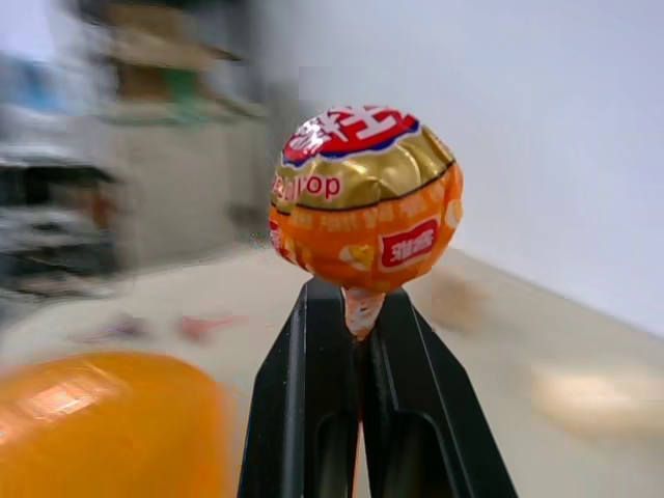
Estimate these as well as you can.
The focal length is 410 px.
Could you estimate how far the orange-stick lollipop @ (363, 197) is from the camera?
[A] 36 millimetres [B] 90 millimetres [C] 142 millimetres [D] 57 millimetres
[D]
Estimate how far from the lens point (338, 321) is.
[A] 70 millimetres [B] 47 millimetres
[A]
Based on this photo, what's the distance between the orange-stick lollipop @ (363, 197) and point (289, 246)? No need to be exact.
14 millimetres
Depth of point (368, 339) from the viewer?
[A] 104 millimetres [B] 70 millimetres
[B]
